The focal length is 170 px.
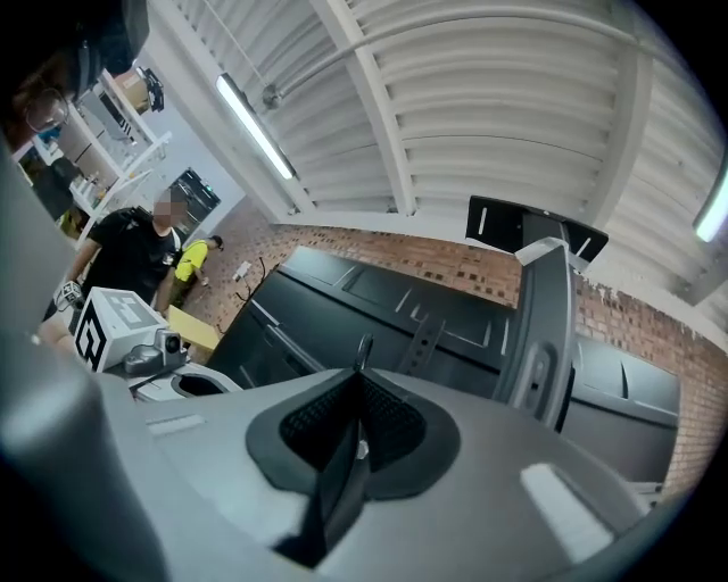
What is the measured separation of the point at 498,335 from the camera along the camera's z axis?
0.219 metres

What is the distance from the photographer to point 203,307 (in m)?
2.043

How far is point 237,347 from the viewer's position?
1.215ft

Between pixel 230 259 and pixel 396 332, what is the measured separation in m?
3.200

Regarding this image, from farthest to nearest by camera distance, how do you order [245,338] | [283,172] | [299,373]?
[283,172]
[245,338]
[299,373]

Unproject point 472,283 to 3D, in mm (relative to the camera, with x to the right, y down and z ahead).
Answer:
(634, -15, 886)

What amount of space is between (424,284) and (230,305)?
220.9cm

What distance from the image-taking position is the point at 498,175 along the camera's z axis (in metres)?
0.897

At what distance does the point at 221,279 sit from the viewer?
223.7 cm

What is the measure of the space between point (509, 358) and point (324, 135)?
1.915 metres

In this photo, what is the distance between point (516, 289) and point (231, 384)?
46.00 inches

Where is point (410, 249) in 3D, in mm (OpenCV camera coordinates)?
(349, -264, 1198)

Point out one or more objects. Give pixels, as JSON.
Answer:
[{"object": "cable", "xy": [336, 483]}]

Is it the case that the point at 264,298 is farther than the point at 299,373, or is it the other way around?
the point at 264,298

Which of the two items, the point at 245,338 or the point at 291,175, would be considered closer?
the point at 245,338

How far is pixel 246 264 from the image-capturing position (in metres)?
2.140

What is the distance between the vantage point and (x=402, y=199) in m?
1.356

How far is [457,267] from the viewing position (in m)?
0.975
